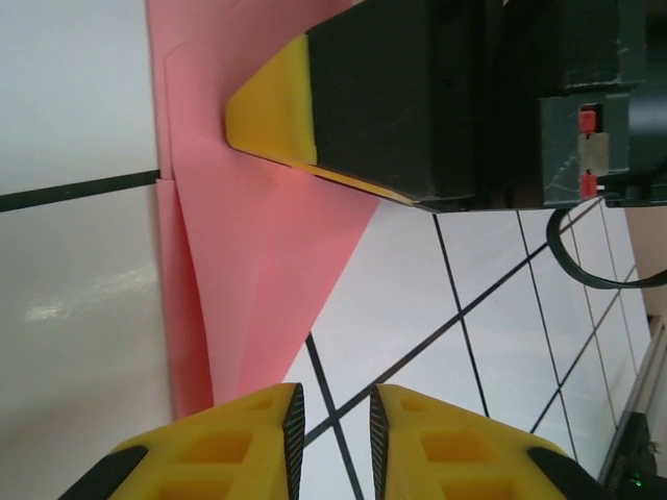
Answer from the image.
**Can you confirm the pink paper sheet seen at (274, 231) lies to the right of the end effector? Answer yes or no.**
No.

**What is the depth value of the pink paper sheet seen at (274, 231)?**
14.7 centimetres.

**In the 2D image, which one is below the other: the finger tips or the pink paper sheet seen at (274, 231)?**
The finger tips.

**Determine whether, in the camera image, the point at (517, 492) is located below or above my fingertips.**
Below.

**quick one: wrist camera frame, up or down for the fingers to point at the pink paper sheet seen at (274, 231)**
Up.

